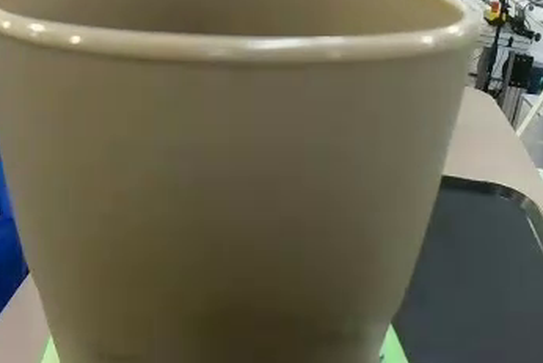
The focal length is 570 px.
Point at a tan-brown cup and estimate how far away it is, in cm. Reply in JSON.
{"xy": [226, 231], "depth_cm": 6.6}
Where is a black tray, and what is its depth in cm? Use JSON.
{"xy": [504, 286], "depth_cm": 52.7}
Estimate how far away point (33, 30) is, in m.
0.060
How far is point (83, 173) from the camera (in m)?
0.066
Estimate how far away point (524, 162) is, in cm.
78.9
